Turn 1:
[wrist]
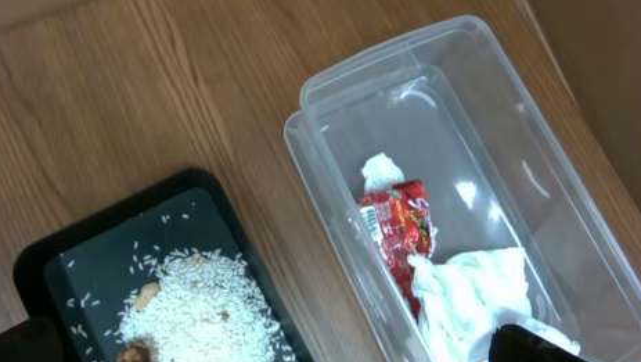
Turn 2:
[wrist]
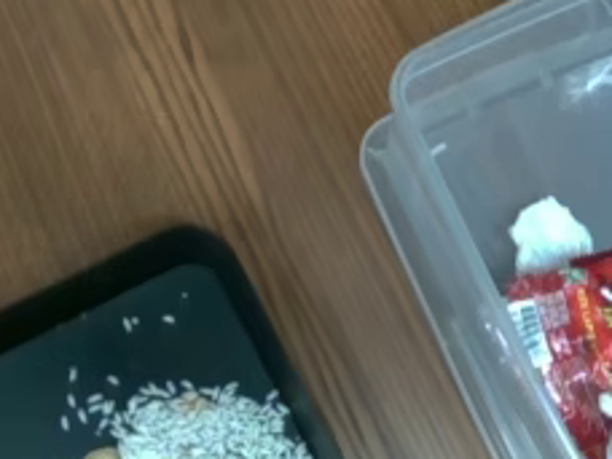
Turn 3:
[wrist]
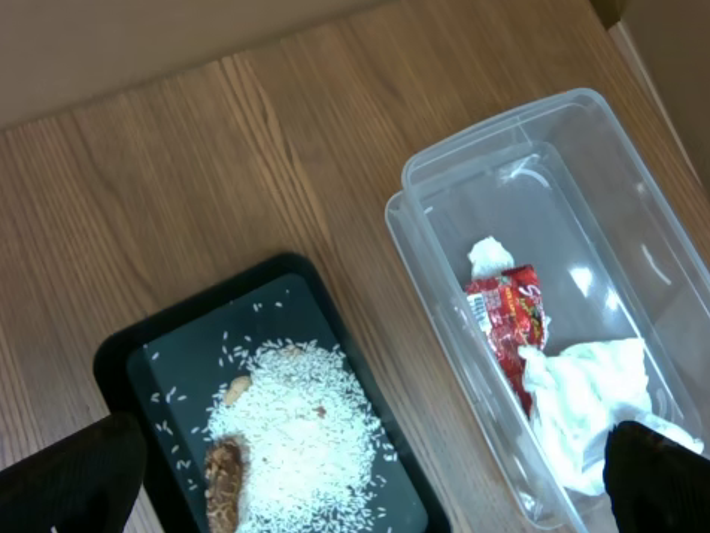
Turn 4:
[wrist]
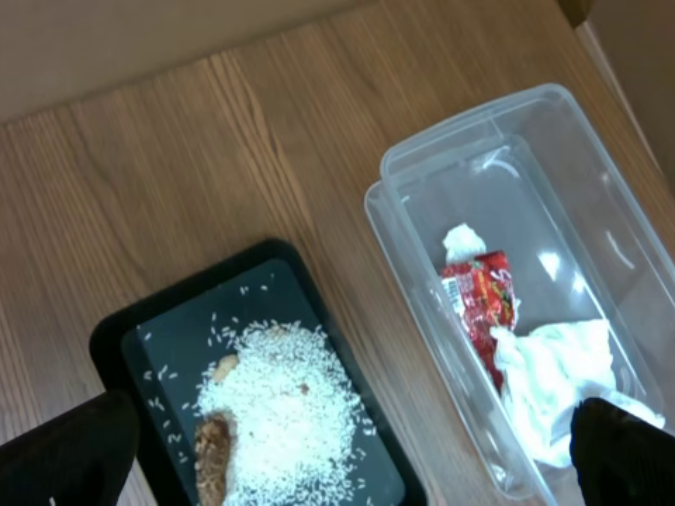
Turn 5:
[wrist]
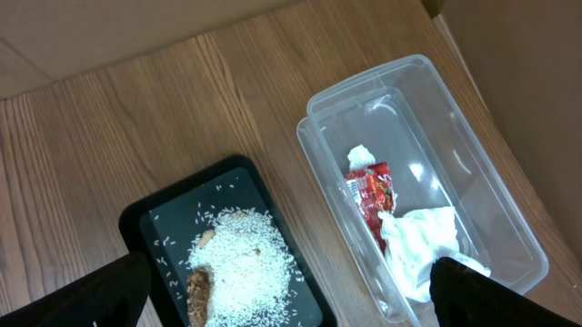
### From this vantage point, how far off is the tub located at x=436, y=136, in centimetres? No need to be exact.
45

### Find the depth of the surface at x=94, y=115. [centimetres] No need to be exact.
42

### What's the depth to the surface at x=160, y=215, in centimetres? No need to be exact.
40

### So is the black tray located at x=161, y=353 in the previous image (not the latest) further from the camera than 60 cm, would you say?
No.

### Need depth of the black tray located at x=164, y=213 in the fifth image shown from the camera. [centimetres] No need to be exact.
40

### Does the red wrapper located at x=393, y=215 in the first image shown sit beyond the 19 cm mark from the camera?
Yes.

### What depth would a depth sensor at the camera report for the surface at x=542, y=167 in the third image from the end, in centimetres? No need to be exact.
48

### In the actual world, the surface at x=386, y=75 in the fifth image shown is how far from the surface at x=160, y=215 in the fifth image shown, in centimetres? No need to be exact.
37

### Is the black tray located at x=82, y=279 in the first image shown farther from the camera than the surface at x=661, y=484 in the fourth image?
Yes.

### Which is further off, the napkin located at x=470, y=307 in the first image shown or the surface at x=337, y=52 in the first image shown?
surface at x=337, y=52 in the first image shown

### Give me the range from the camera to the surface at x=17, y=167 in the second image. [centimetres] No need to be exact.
44

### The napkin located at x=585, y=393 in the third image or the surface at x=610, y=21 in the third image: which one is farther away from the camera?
surface at x=610, y=21 in the third image

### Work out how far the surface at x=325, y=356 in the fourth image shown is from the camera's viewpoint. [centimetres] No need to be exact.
42

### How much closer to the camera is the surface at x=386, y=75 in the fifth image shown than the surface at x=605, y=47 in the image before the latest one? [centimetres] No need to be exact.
13

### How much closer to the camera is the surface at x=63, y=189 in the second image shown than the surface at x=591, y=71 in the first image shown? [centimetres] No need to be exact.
8

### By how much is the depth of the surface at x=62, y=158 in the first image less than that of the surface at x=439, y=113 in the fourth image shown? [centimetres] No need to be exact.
9

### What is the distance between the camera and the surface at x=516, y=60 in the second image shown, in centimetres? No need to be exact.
44

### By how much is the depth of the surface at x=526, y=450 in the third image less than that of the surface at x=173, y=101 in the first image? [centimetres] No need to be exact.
8

